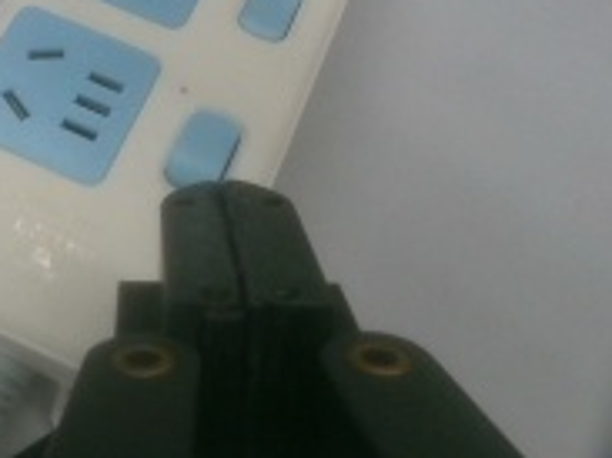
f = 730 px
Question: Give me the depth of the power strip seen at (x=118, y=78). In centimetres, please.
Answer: It's roughly 15.0 centimetres from the lens.

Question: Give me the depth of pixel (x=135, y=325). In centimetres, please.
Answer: It's roughly 8.2 centimetres from the lens.

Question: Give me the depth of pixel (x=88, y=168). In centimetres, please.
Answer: It's roughly 14.1 centimetres from the lens.

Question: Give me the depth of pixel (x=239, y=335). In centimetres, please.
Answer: It's roughly 7.9 centimetres from the lens.

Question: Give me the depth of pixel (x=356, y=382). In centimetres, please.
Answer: It's roughly 7.1 centimetres from the lens.

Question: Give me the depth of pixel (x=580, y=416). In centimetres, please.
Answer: It's roughly 18.7 centimetres from the lens.

